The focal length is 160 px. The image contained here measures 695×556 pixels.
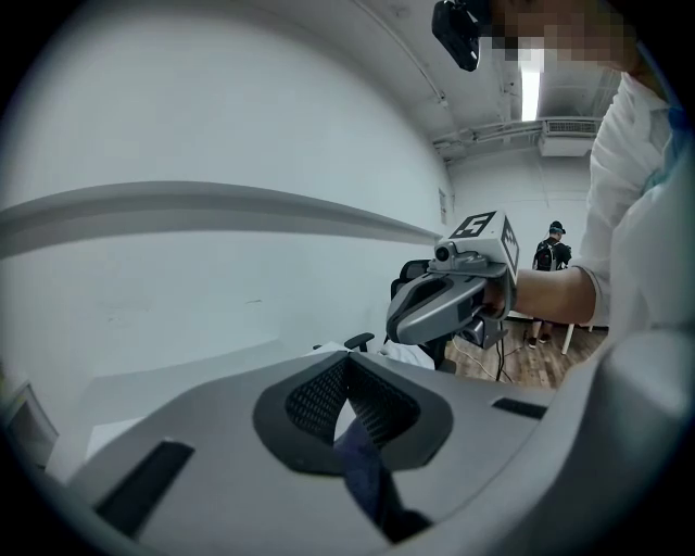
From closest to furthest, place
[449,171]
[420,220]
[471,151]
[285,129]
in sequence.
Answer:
[285,129], [420,220], [471,151], [449,171]

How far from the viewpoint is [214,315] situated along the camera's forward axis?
586 millimetres

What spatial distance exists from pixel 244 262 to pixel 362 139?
3.507 ft

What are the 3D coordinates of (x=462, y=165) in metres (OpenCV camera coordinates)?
(2.028, -1.957, 2.242)

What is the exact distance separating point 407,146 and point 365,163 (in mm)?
865

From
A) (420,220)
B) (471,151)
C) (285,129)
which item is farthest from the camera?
(471,151)

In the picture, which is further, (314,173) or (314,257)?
(314,257)

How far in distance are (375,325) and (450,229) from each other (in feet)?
6.92

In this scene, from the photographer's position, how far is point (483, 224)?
15.6 centimetres

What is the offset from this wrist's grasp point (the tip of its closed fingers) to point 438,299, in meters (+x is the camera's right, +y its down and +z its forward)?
(0.071, -0.032, 0.023)

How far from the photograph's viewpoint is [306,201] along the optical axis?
2.512 feet

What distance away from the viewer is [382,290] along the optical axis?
137.7cm

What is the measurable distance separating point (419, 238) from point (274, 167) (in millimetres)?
1699

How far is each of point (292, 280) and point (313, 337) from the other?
1.213ft

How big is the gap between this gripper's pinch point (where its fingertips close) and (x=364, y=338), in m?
0.98

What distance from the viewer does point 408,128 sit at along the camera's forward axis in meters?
1.40

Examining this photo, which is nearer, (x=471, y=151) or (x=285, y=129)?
(x=285, y=129)

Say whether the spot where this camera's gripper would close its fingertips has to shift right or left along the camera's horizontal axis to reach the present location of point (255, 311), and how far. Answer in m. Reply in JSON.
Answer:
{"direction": "left", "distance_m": 0.450}

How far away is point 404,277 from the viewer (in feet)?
3.58

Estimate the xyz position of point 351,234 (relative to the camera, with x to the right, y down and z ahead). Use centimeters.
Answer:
(2.3, -28.2, 109.2)

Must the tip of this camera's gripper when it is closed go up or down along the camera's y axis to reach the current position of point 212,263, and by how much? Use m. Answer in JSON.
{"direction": "up", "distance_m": 0.104}

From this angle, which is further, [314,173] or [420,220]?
[420,220]

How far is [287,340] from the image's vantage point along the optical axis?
831mm

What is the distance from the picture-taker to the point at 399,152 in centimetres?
125.1

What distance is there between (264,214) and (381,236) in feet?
2.99

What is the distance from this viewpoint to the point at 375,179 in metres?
1.03

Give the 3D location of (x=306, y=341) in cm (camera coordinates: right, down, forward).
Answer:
(-24.3, 39.2, 91.3)
